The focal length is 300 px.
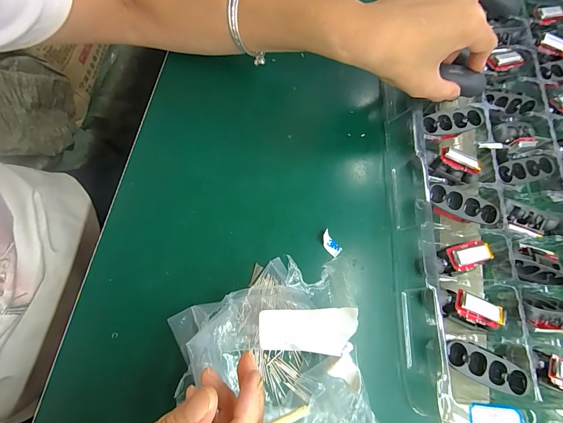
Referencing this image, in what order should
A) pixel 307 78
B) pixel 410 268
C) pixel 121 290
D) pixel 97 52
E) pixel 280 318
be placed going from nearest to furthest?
pixel 280 318
pixel 121 290
pixel 410 268
pixel 307 78
pixel 97 52

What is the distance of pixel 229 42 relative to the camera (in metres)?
0.270

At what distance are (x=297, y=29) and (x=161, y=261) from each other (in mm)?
219

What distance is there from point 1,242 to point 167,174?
0.146 m

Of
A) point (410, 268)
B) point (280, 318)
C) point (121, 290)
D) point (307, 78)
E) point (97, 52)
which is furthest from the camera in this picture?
point (97, 52)

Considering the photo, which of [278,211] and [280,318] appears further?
[278,211]

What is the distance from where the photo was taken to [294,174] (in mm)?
288

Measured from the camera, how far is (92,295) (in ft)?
0.788

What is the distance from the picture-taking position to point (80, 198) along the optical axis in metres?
0.390

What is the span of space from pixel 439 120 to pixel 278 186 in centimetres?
17.1

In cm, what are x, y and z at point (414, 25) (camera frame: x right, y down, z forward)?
(9.8, -13.7, 22.2)

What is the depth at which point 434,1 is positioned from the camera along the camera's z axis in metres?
0.224

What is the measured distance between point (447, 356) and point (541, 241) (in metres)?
0.149

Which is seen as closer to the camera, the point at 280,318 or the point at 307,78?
the point at 280,318

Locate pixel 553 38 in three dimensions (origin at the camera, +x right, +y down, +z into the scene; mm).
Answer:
(307, -195, 342)

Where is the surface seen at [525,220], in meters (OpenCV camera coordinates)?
(0.225, 0.008, 0.276)

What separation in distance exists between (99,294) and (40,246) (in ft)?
0.437

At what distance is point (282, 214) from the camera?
274 mm

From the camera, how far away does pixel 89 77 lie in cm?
88.6

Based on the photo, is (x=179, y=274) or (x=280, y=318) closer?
(x=280, y=318)

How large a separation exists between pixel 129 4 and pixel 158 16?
2.7cm

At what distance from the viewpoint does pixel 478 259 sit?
24.9 centimetres

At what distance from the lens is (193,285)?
9.80 inches
